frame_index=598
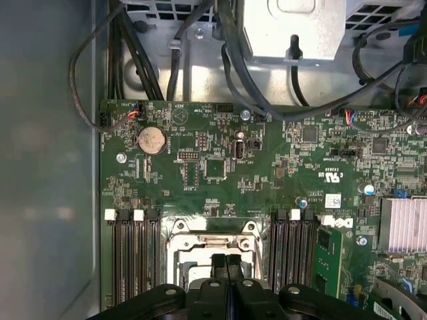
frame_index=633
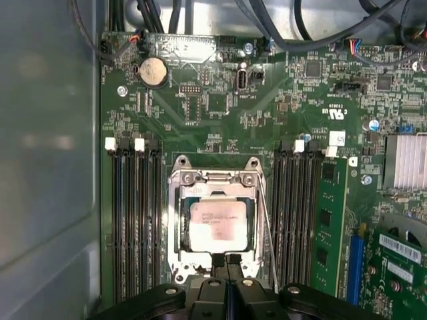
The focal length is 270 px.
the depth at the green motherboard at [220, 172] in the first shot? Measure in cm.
20.7

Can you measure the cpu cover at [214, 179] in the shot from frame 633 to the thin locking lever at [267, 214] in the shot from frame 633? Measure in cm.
5.1

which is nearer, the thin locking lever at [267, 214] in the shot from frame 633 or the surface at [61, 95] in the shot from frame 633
surface at [61, 95] in the shot from frame 633

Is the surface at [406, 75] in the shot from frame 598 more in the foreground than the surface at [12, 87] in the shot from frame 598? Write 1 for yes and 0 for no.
0

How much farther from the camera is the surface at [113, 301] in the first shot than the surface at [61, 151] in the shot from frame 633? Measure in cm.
5.8

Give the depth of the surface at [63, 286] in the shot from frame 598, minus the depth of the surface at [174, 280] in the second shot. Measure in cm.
-5.6

